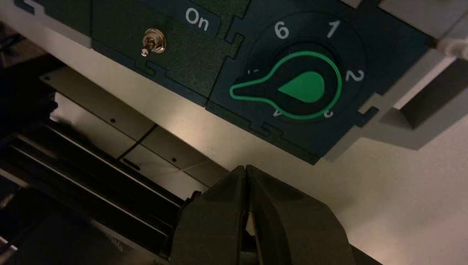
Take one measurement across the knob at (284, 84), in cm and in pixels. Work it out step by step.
Actual size ≈ 6.1 cm
Opposite edges: (235, 84), (341, 84)
Apparent size = 341 − 235 = 106 px
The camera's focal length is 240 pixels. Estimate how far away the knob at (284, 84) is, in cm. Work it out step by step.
Distance = focal length × actual size / apparent size = 240 × 6.1 / 106 = 13.8 cm
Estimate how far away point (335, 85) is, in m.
0.131
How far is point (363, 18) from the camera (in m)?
0.126
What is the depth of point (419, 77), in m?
0.135
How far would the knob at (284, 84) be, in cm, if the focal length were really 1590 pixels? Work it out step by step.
Distance = focal length × actual size / apparent size = 1590 × 6.1 / 106 = 91.5 cm
